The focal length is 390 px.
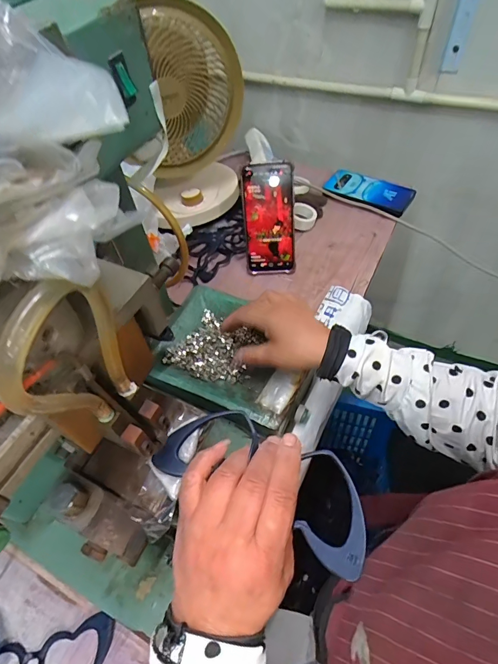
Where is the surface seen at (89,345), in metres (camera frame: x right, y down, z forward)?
(-0.082, 0.007, 0.199)

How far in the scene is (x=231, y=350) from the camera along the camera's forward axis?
18.94 inches

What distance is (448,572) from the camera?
236 mm

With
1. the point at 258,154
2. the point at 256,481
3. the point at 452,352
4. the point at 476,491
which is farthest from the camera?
the point at 452,352

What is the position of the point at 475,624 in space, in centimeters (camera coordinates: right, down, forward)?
(12.2, 15.8, 20.9)

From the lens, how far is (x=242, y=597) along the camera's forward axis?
220mm

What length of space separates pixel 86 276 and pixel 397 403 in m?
0.347

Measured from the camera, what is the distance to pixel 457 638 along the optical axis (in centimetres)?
20.9

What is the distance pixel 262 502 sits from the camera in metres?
0.230

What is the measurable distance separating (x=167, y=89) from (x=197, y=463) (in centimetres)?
52.7

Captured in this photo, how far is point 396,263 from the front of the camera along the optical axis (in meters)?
1.126

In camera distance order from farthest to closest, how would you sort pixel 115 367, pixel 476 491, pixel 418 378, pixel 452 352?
pixel 452 352 → pixel 418 378 → pixel 476 491 → pixel 115 367

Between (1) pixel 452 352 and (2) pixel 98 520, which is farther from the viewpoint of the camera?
(1) pixel 452 352

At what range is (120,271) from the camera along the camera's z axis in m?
0.222

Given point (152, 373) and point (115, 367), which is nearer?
point (115, 367)

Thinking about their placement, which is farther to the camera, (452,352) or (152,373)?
(452,352)

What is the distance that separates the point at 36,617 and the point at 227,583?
0.966 ft

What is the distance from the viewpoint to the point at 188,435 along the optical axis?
0.283 m

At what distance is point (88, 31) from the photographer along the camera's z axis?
234 millimetres

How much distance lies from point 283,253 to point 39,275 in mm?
519

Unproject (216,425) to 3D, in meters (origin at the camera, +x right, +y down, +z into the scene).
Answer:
(-0.037, 0.107, 0.442)

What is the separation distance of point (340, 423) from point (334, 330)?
621 mm

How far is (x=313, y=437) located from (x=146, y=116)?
0.391 meters
